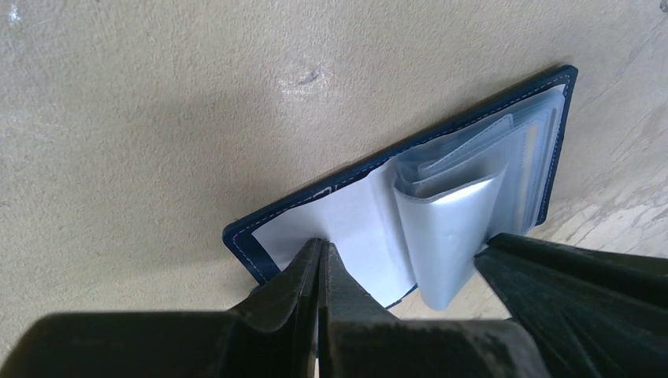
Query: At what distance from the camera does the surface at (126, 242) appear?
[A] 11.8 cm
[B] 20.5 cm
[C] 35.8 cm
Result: [A] 11.8 cm
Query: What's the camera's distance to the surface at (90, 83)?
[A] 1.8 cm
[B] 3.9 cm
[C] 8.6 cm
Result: [C] 8.6 cm
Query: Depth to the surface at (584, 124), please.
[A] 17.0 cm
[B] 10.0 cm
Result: [A] 17.0 cm
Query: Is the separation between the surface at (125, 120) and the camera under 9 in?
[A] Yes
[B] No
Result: [A] Yes
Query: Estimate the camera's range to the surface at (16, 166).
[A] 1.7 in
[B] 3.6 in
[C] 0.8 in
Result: [B] 3.6 in
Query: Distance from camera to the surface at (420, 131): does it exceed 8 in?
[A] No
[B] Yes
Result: [A] No
